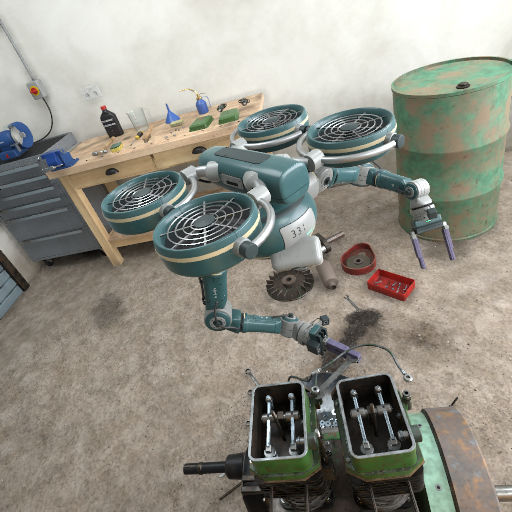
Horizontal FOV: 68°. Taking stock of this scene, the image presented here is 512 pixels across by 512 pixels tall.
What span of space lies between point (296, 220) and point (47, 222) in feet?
8.84

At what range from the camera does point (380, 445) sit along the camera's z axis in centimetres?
84.1

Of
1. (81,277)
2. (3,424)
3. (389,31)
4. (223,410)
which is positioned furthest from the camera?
(81,277)

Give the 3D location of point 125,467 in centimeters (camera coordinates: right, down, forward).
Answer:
(-58.0, 94.0, 167.9)

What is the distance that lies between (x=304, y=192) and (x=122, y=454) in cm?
151.5

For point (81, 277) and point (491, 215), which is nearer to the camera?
point (491, 215)

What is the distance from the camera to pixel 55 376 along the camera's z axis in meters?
2.26

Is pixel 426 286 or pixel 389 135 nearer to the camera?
pixel 389 135

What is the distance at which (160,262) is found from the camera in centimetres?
296.4

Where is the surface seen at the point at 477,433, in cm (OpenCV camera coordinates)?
(82.7, 66.3, 141.0)

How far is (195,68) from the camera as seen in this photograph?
268.4cm

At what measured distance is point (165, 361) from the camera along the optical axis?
2119 mm

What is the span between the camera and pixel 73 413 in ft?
6.56

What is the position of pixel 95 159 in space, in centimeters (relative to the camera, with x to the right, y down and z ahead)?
(-106.9, -64.2, 251.4)

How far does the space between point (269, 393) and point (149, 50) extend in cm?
256.3

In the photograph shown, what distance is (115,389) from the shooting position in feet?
6.74

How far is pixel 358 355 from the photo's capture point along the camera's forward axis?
1006 millimetres

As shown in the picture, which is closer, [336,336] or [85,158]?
[336,336]

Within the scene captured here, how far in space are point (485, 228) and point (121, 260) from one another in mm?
2621

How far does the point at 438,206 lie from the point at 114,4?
2.42 meters

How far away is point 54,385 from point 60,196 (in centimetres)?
139.4

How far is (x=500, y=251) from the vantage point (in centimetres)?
210.0

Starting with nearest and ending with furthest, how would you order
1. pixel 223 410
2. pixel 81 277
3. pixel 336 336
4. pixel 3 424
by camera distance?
pixel 223 410 → pixel 336 336 → pixel 3 424 → pixel 81 277
